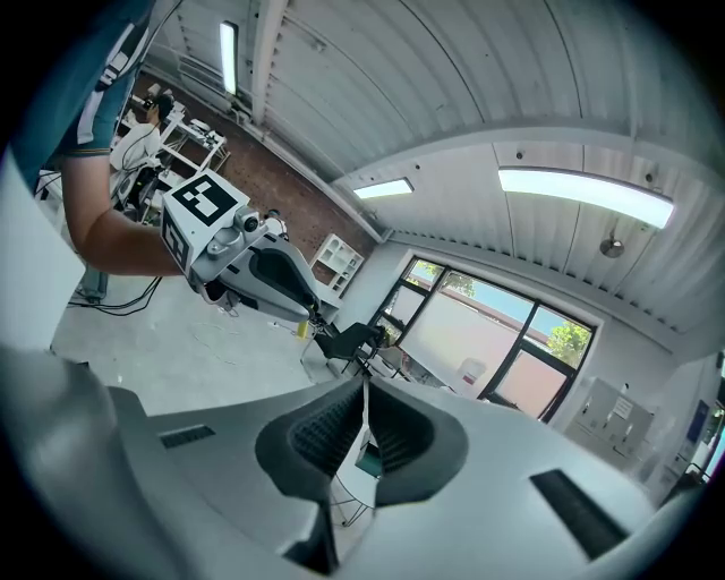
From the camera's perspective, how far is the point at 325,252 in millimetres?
3501

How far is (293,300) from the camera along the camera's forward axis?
17.4cm

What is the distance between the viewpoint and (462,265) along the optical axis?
271.3 centimetres

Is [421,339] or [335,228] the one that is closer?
[421,339]

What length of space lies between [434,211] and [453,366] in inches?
96.32

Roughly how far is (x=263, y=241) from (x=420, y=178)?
2335 mm

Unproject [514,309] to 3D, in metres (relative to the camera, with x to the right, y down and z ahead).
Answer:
(2.226, 0.301, 2.117)

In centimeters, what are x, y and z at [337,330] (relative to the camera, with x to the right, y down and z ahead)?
(-73.9, 94.7, 391.4)

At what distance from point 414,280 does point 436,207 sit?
1.666 m

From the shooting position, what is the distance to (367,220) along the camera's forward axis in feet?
12.492

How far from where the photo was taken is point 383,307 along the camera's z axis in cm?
376.9

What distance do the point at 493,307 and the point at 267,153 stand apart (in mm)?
4777

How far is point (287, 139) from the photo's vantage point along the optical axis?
232.8cm

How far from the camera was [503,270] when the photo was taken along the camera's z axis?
2.130 meters

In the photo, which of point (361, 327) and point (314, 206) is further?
point (314, 206)

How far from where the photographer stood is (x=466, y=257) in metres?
2.593

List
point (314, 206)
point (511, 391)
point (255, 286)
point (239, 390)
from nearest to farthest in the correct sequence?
point (255, 286) < point (239, 390) < point (511, 391) < point (314, 206)
